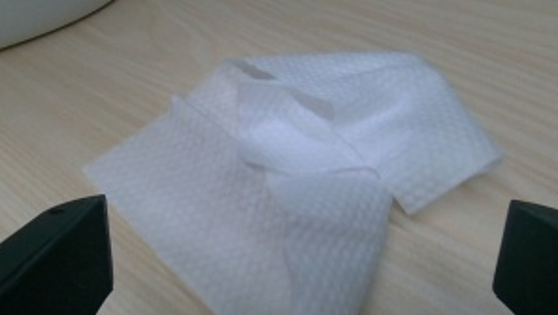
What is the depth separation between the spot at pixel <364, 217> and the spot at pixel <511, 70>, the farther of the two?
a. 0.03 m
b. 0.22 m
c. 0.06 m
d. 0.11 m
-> c
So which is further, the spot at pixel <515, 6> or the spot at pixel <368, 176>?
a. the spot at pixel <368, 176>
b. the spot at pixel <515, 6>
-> b
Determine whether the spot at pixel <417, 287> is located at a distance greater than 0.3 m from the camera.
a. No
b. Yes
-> a
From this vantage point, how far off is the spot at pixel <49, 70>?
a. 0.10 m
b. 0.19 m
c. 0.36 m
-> b
